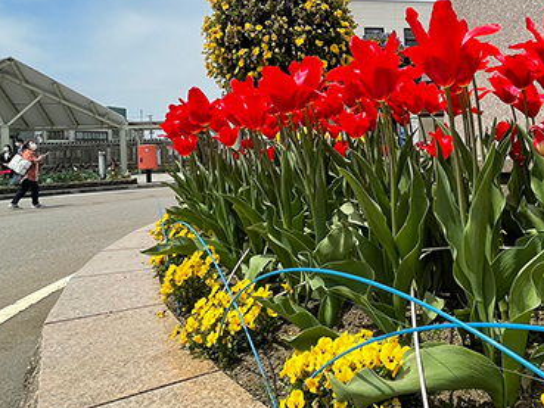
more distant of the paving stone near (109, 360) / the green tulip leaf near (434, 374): the paving stone
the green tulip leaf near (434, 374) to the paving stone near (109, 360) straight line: 63.2cm
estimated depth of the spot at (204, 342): 113.8cm
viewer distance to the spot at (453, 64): 88.5cm
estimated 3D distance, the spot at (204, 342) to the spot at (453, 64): 66.1cm
